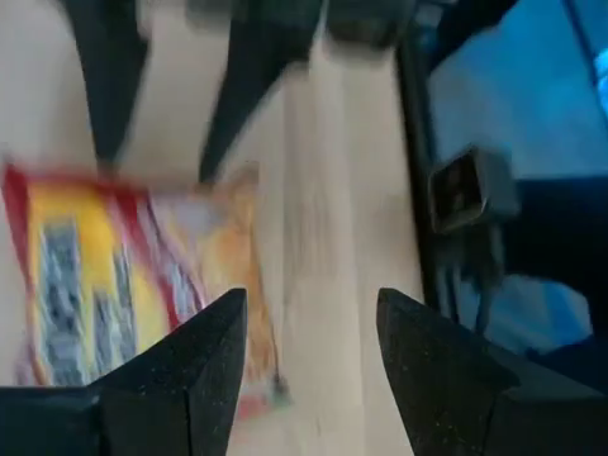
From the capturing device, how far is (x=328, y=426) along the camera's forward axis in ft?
0.723

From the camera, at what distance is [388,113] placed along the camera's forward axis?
1.046ft

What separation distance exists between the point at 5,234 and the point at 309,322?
167 mm

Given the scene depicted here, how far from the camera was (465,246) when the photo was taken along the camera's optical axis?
26.6 centimetres

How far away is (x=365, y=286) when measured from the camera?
0.259 m

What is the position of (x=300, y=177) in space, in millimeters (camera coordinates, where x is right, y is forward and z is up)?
(-3, 270, 33)

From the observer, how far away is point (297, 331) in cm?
23.2

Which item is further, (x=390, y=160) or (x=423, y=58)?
(x=423, y=58)

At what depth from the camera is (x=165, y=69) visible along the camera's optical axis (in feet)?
0.861

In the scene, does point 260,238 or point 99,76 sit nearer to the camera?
point 99,76

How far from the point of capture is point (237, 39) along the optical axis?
0.547 feet

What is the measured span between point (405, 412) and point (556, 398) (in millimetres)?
42

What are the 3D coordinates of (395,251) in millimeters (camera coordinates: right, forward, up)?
(60, 276, -16)

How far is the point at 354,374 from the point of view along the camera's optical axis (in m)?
0.236

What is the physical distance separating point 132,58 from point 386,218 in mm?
183

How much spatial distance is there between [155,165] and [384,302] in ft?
0.596

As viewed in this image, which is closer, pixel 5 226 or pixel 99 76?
pixel 99 76

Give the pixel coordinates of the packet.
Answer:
(123,298)
